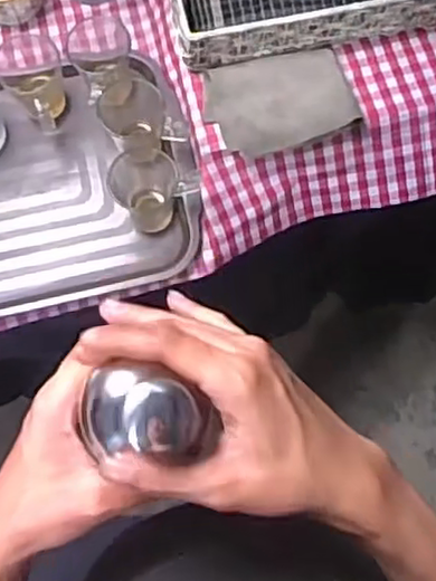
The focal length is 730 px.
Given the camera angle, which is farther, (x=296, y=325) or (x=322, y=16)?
(x=296, y=325)

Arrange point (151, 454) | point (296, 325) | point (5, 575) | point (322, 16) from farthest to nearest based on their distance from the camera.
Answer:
point (296, 325) > point (322, 16) > point (5, 575) > point (151, 454)

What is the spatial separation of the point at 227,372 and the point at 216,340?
19mm

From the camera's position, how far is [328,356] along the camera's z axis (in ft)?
5.00

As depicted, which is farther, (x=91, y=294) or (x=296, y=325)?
(x=296, y=325)

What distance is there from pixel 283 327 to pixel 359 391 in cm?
19.7

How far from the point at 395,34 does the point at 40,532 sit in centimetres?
69.8

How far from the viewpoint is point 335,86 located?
2.730 ft

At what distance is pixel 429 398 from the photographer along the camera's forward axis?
148.5 cm

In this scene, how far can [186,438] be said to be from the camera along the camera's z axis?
39.2 centimetres

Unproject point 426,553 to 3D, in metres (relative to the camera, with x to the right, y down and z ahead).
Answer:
(0.111, 0.139, 0.415)

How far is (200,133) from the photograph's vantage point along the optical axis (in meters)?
0.85

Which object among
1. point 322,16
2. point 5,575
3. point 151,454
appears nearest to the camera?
point 151,454

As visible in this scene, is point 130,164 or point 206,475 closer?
point 206,475

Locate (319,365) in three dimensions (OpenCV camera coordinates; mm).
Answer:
(206, 149, 1524)

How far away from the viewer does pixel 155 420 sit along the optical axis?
0.39 m

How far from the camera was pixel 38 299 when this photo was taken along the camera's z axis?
0.88 m

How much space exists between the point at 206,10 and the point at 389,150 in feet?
0.93

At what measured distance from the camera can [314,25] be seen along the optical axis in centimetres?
82.9

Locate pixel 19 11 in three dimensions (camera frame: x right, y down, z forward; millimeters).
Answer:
(-249, -348, 883)

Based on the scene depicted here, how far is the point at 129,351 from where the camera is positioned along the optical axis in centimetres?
38.8

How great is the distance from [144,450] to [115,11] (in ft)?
2.31

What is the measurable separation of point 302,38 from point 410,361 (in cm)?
84.0
